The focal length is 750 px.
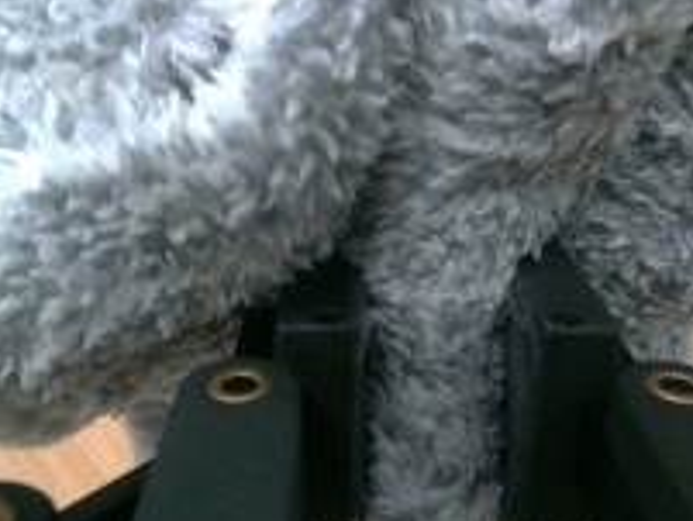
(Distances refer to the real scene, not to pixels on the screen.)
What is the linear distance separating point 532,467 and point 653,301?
32mm

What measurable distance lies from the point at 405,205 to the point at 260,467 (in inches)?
1.32

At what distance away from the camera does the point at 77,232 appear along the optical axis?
7.3 cm

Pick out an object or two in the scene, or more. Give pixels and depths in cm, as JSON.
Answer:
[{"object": "grey fluffy cloth", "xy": [439, 50], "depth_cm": 7.4}]

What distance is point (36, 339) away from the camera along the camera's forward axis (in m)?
0.08

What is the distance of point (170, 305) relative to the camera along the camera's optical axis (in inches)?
3.08

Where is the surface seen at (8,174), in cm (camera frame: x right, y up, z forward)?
(-3.4, 0.9, 7.4)

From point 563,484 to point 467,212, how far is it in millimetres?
30

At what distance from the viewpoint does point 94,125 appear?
0.240 feet

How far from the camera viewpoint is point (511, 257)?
0.280ft

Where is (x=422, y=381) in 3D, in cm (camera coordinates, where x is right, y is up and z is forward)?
(0.8, -1.3, 8.2)

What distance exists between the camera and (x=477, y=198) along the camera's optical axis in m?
0.08

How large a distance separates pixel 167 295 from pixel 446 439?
34mm

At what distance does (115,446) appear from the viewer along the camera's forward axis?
21.1cm

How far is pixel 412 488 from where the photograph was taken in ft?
0.27
